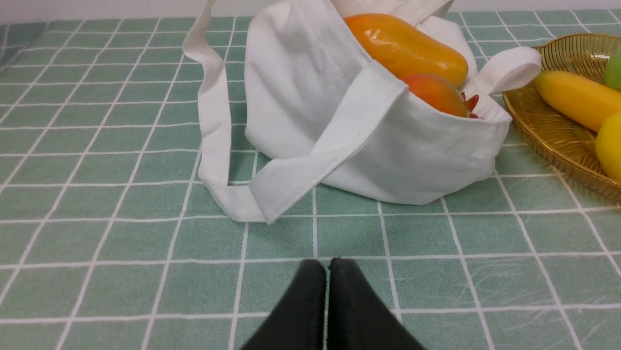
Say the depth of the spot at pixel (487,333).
Roughly 252 millimeters.
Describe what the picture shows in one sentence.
A white cloth bag holding orange, produce-like items sits on a green tiled surface beside a woven basket of yellow and green items, with a dark gripper at the bottom edge.
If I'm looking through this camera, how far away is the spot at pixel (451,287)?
Roughly 275 millimeters.
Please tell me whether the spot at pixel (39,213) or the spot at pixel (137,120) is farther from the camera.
The spot at pixel (137,120).
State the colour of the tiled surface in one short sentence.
The tiled surface is green with pale lines.
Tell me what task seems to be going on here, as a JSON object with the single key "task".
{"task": "moving produce-like items between a cloth bag and a basket"}
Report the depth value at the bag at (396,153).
Roughly 283 millimeters.
